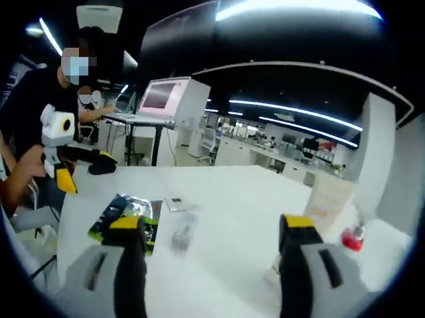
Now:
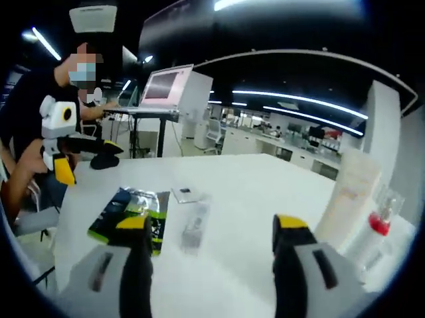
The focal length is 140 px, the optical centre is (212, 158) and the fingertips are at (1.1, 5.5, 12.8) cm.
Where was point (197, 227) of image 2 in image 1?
[185, 234]
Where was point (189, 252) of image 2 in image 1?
[178, 257]
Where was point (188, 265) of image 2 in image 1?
[177, 269]
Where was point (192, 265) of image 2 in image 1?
[181, 270]
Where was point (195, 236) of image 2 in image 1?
[183, 242]
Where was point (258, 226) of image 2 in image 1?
[244, 237]
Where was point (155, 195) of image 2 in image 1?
[149, 202]
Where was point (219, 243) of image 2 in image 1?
[207, 251]
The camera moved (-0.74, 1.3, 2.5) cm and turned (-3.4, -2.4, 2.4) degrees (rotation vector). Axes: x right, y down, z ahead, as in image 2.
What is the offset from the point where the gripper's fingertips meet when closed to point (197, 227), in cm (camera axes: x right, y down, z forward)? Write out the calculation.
Match in image 1: (185, 234)
Lens distortion: too large to triangulate
Estimated depth ~ 19.9 cm
Right of the camera ~ -2.3 cm
Down from the camera ~ 11.0 cm
From the fingertips = (right, down, depth) - fingertips = (-2.3, 11.0, 19.9) - (1.1, 5.5, 12.8) = (-3.4, 5.5, 7.1) cm
Would closing now pinch that exact spot? no
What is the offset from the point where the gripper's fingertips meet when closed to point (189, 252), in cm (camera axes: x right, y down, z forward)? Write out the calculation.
Match in image 1: (178, 257)
Lens distortion: too large to triangulate
Estimated depth ~ 16.2 cm
Right of the camera ~ -3.2 cm
Down from the camera ~ 13.4 cm
From the fingertips = (right, down, depth) - fingertips = (-3.2, 13.4, 16.2) - (1.1, 5.5, 12.8) = (-4.3, 7.9, 3.4) cm
Would closing now pinch that exact spot? no
